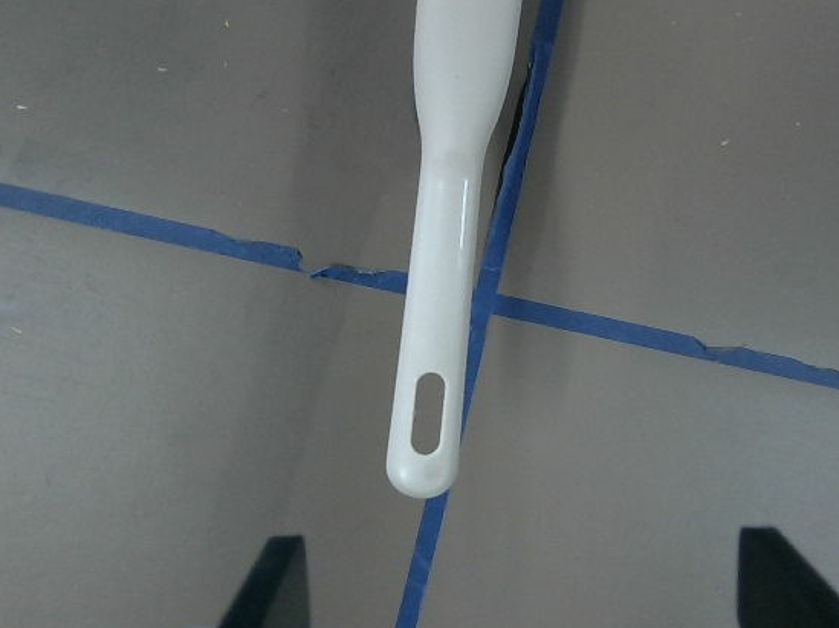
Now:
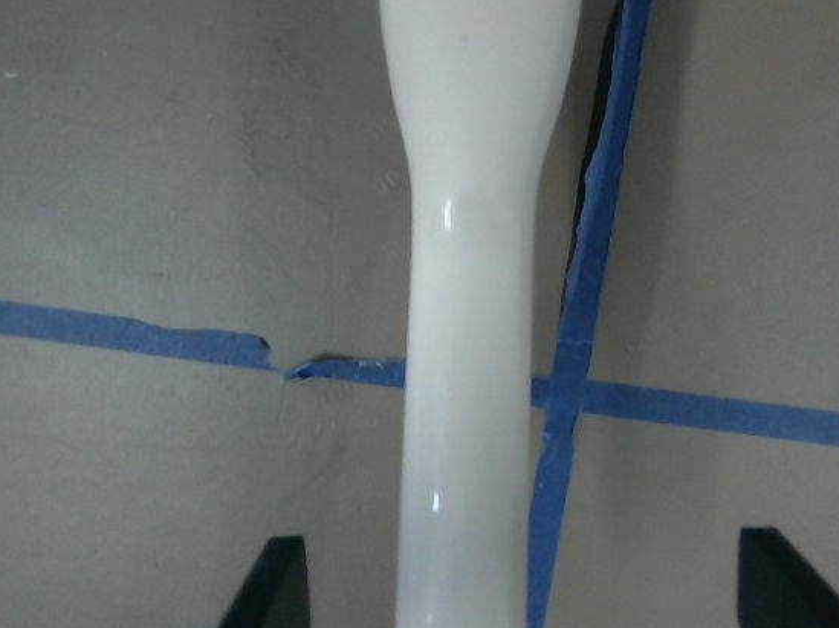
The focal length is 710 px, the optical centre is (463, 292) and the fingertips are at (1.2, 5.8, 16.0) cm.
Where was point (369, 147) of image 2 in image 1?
[379, 139]
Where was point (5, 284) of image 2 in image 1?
[131, 201]
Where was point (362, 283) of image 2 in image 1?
[366, 220]
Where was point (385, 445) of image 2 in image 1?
[368, 326]
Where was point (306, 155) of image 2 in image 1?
[341, 139]
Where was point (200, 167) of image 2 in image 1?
[275, 140]
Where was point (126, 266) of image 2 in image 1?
[215, 196]
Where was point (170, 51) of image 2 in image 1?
[266, 69]
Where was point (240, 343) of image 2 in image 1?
[283, 252]
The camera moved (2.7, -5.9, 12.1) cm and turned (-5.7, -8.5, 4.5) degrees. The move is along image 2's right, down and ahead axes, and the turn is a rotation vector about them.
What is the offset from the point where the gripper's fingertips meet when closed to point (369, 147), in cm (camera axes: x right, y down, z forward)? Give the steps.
Match in image 1: (379, 139)
Lens distortion: small
Without the rotation = (379, 139) rotated by (5.7, 8.5, -4.5) degrees = (469, 68)
Disparity in x = 469 − 369 = 100 px
Pixels from centre = 469 − 463 = 6 px
Depth = (focal length × move right − pixels from centre × move ahead) / disparity = (710 × 2.7 − 6 × 12.1) / 100 = (1917 − 72.6) / 100 = 1844.4 / 100 = 18.4 cm
Right of the camera = (x − centre x) × depth / focal length = (369 − 463) × 18.4 / 710 = -2.4 cm
Down from the camera = (y − centre y) × depth / focal length = (147 − 292) × 18.4 / 710 = -3.8 cm
From the fingertips = (right, down, depth) − fingertips = (-2.4, -3.8, 18.4) − (1.2, 5.8, 16.0) = (-3.6, -9.6, 2.4) cm
Between the fingers? no
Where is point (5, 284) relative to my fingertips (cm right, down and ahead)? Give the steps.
Match in image 1: (131, 201)
Lens distortion: small
Without the rotation = (131, 201) rotated by (5.7, 8.5, -4.5) degrees = (239, 157)
Disparity in x = 239 − 5 = 234 px
Pixels from centre = 239 − 463 = -224 px
Depth = (focal length × move right − pixels from centre × move ahead) / disparity = (710 × 2.7 − (-224) × 12.1) / 234 = (1917 − (-2710.4)) / 234 = 4627.4 / 234 = 19.8 cm
Right of the camera = (x − centre x) × depth / focal length = (5 − 463) × 19.8 / 710 = -12.8 cm
Down from the camera = (y − centre y) × depth / focal length = (284 − 292) × 19.8 / 710 = -0.2 cm
From the fingertips = (right, down, depth) − fingertips = (-12.8, -0.2, 19.8) − (1.2, 5.8, 16.0) = (-14.0, -6.0, 3.8) cm
Between the fingers? no
